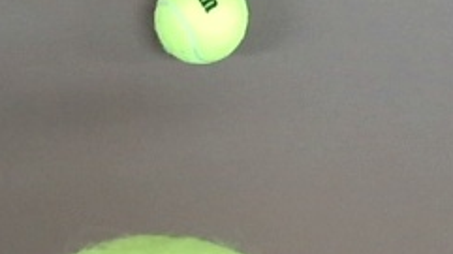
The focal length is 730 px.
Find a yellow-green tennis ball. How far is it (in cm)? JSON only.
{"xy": [200, 19], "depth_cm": 50.8}
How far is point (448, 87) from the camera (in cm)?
58.6
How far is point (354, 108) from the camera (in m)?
0.592
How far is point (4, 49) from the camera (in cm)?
57.7
